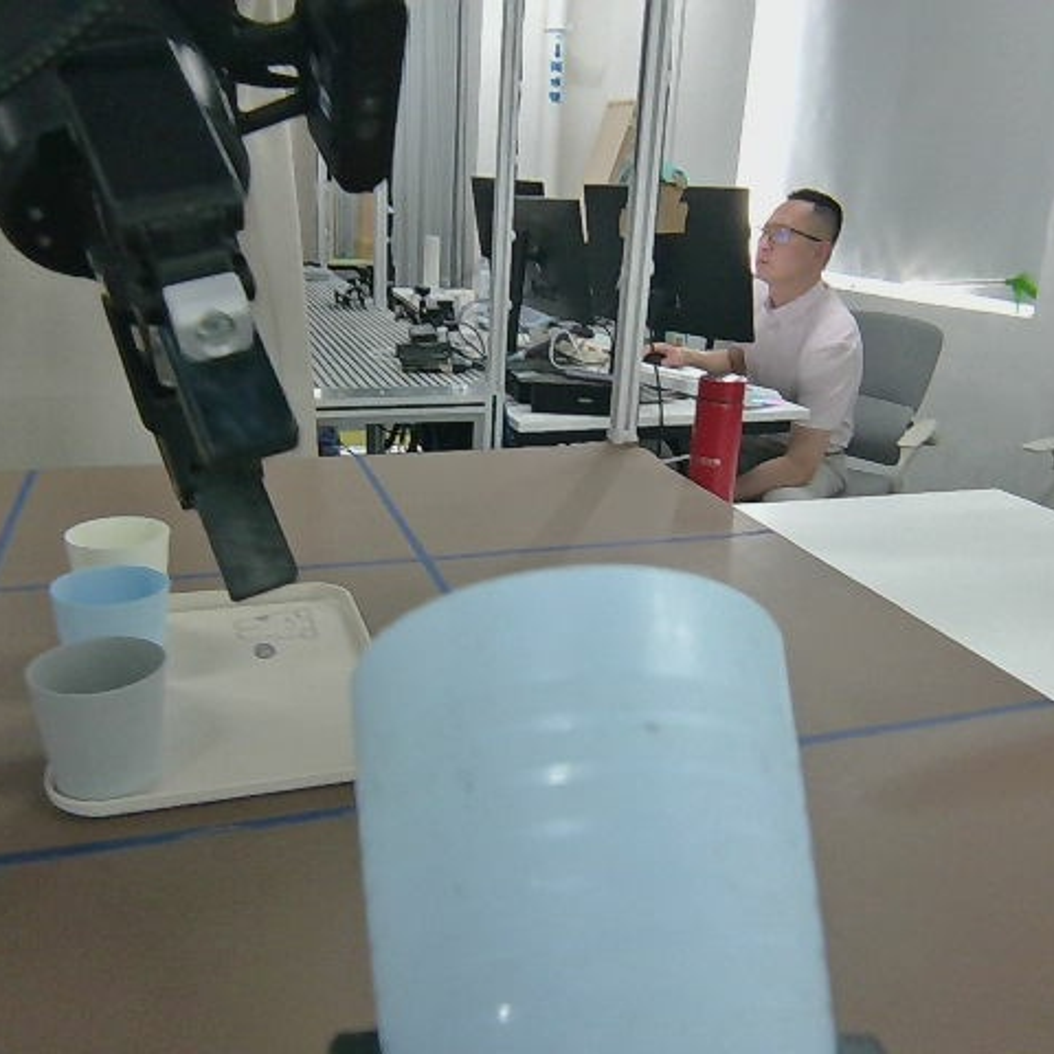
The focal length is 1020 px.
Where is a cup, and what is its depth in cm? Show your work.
Position in the image: (97, 690)
Edges: (94, 637), (94, 798)
Size in the image = 798 - 637 = 161 px
Actual size ≈ 9.6 cm
Depth = focal length * actual size / size in the image = 1020 * 9.6 / 161 = 60.8 cm
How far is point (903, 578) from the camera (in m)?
1.308
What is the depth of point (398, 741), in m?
0.143
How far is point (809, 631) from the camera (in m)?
0.884
